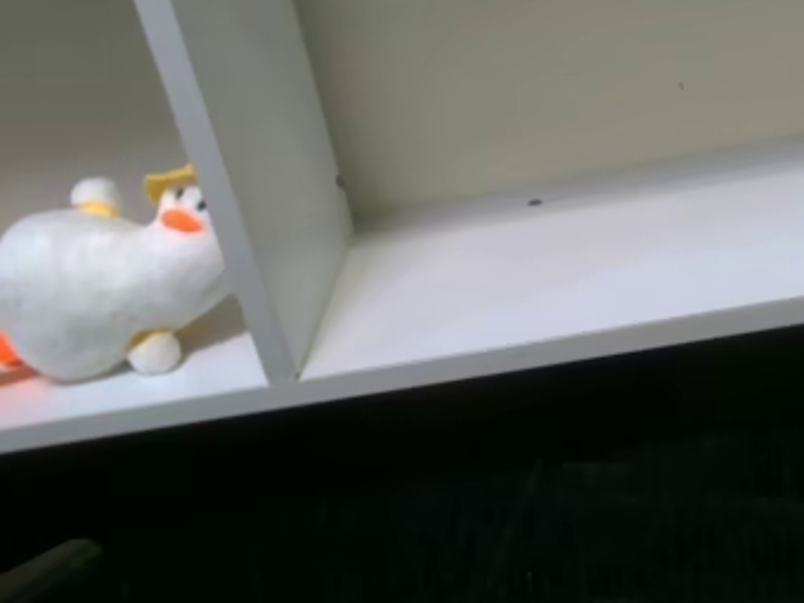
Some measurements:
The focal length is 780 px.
Input: Where should a highlight box go to cover the white plush duck, right or left?
Output: left
Input: Would the white plush duck appear on the right or left if this photo were shown mirrored?
Output: right
